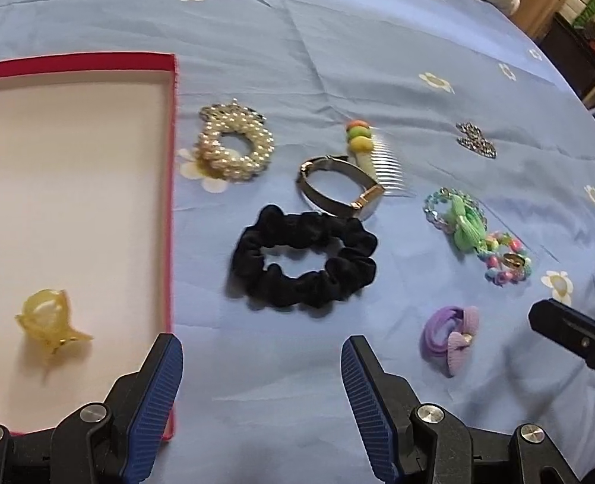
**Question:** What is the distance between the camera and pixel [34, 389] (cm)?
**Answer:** 13.9 cm

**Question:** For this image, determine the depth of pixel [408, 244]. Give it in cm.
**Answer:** 26.8 cm

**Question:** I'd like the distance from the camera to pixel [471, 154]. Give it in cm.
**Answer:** 36.9 cm

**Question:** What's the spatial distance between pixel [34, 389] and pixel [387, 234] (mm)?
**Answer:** 249 mm

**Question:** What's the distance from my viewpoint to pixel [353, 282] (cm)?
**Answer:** 21.7 cm

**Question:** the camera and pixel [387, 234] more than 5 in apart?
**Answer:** Yes

